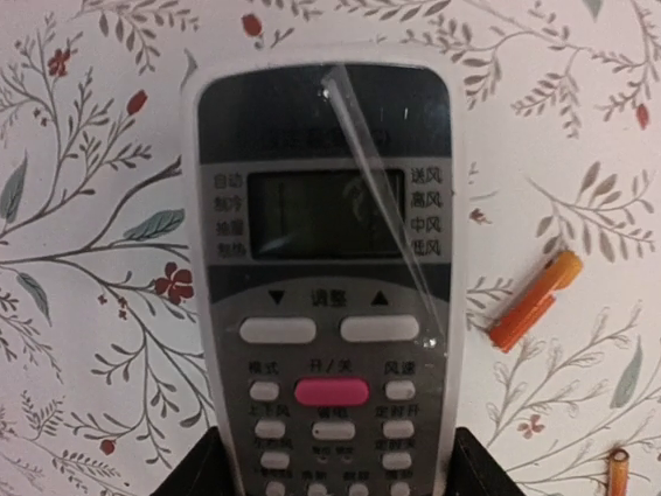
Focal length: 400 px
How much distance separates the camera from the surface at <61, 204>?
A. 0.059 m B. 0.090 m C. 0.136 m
C. 0.136 m

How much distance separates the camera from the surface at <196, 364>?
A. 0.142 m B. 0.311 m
A. 0.142 m

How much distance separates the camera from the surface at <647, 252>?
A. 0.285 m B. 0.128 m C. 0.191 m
B. 0.128 m

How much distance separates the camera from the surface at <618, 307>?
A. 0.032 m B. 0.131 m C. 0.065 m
B. 0.131 m

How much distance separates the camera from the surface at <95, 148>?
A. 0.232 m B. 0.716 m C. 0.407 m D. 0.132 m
D. 0.132 m

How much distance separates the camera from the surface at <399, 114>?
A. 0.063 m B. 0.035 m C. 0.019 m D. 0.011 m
A. 0.063 m

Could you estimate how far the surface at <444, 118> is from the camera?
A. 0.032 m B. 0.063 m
B. 0.063 m

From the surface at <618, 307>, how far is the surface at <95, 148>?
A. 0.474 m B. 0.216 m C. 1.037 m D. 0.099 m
B. 0.216 m

